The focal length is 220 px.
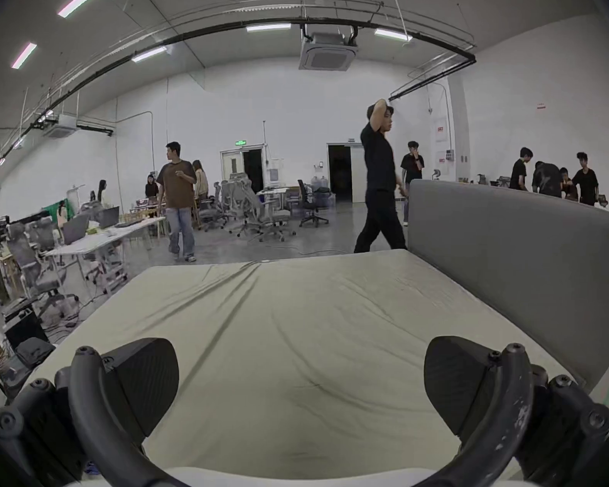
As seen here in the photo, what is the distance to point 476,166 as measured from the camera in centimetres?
532.3

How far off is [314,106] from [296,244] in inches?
202.86

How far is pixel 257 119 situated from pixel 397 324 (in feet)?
23.27

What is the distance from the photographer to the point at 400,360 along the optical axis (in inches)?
23.16

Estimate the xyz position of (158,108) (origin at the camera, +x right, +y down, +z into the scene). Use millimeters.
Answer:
(-5151, -4691, 5580)

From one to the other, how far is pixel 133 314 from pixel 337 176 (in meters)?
6.98

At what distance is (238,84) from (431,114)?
6840 millimetres

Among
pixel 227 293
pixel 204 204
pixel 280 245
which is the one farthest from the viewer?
pixel 204 204

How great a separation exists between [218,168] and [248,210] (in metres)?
3.67

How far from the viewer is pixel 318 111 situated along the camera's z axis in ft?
20.20

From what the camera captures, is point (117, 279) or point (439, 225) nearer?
point (439, 225)

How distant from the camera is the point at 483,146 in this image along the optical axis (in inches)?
190.02

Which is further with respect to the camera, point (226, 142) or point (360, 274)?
point (226, 142)

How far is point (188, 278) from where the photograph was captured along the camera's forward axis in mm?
1245

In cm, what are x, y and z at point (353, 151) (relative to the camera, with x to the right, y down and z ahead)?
(160.7, -301.0, 666.8)

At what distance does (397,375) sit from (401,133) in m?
7.88

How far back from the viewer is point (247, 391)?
52.2 cm

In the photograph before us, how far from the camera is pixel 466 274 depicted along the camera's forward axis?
88.8 centimetres

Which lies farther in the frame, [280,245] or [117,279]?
[280,245]

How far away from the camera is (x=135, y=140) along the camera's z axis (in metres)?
5.83

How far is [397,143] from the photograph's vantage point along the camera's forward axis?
658.1cm

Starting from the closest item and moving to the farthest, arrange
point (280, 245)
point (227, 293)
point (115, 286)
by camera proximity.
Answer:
1. point (227, 293)
2. point (115, 286)
3. point (280, 245)

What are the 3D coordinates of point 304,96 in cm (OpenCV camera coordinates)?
(-0.5, -469.8, 597.5)
